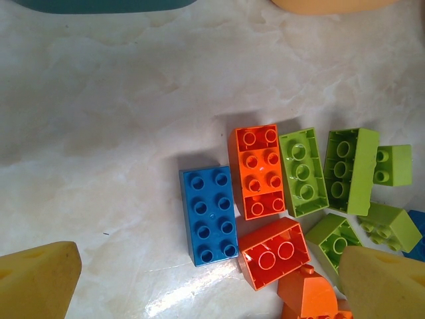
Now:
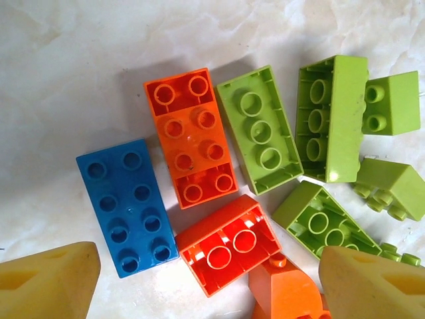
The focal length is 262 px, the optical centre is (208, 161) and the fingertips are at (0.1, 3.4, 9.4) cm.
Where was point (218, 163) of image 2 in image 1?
[275, 190]
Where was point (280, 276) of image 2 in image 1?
[310, 280]
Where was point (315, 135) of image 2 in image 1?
[339, 179]
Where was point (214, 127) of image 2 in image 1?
[276, 165]
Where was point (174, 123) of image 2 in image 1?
[252, 158]
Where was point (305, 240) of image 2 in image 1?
[329, 257]
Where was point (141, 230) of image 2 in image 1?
[217, 231]
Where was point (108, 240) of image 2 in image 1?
[193, 235]
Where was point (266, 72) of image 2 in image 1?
[310, 132]
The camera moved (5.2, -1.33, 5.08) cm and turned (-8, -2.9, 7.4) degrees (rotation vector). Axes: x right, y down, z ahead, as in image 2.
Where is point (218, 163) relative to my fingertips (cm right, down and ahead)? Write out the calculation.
In image 1: (275, 190)
Lens distortion: small
Without the rotation = (275, 190) rotated by (8, 2.9, -7.4) degrees = (290, 144)
Shift in x = 290 - 218 = 72 px
Pixels from centre = 290 - 208 = 82 px
Depth = (focal length * move right - pixels from centre * move ahead) / shift = (262 * 5.2 - 82 * 5.08) / 72 = (1362.4 - 416.56) / 72 = 945.84 / 72 = 13.1 cm
Right of the camera = (x - centre x) * depth / focal length = (218 - 208) * 13.1 / 262 = 0.5 cm
Down from the camera = (y - centre y) * depth / focal length = (163 - 161) * 13.1 / 262 = 0.1 cm
Offset = (right, down, depth) - fingertips = (0.5, 0.1, 13.1) - (0.1, 3.4, 9.4) = (0.4, -3.3, 3.7) cm
Is that point where the fingertips would close? no
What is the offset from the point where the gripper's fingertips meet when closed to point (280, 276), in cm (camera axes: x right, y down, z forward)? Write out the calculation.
In image 1: (310, 280)
Lens distortion: small
Without the rotation = (310, 280) rotated by (8, 2.9, -7.4) degrees = (332, 226)
Shift in x = 332 - 280 = 52 px
Pixels from centre = 332 - 208 = 124 px
Depth = (focal length * move right - pixels from centre * move ahead) / shift = (262 * 5.2 - 124 * 5.08) / 52 = (1362.4 - 629.92) / 52 = 732.48 / 52 = 14.1 cm
Right of the camera = (x - centre x) * depth / focal length = (280 - 208) * 14.1 / 262 = 3.9 cm
Down from the camera = (y - centre y) * depth / focal length = (276 - 161) * 14.1 / 262 = 6.2 cm
Offset = (right, down, depth) - fingertips = (3.9, 6.2, 14.1) - (0.1, 3.4, 9.4) = (3.8, 2.8, 4.7) cm
Is that point where the fingertips would close? no
